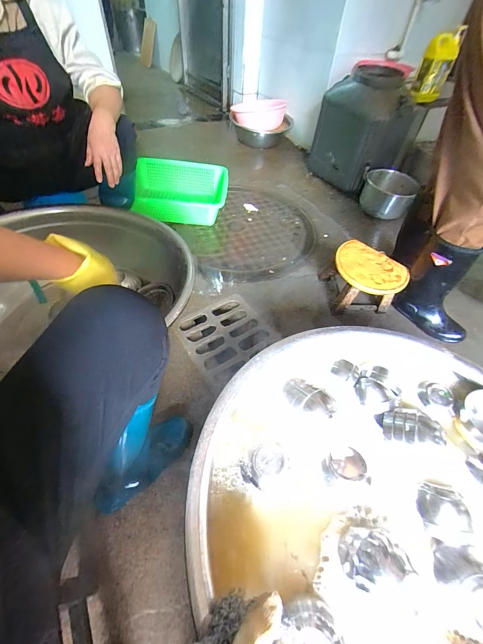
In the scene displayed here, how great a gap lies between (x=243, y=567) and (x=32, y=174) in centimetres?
125.9

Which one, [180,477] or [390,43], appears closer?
[180,477]

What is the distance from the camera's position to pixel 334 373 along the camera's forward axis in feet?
2.160

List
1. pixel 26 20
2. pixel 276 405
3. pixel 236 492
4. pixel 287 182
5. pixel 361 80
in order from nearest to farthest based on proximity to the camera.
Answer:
pixel 236 492, pixel 276 405, pixel 26 20, pixel 361 80, pixel 287 182

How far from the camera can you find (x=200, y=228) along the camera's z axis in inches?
51.64

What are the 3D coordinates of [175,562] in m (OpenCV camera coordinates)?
(-0.126, 0.455, 0.538)

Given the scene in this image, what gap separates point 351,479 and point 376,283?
0.581 metres

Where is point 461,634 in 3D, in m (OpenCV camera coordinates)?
(0.305, 0.433, 0.394)

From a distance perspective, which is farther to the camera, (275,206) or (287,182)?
(287,182)

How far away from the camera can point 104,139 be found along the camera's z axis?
757 millimetres

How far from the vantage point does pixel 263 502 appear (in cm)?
48.8

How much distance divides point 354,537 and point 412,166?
160.5cm

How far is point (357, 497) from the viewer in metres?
0.504

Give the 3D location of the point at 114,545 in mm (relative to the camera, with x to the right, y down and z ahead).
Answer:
(-245, 431, 547)

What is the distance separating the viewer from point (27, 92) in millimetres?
740

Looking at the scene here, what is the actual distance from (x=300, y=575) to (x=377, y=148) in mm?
1611

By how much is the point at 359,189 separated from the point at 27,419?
5.229ft

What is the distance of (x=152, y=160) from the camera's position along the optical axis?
136.4 centimetres

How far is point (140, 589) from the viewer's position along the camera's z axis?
1.671ft

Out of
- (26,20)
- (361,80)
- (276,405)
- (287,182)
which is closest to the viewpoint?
(276,405)

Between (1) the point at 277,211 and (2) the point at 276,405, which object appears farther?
(1) the point at 277,211

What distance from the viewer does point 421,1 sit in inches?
58.88

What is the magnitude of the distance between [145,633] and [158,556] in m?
0.099
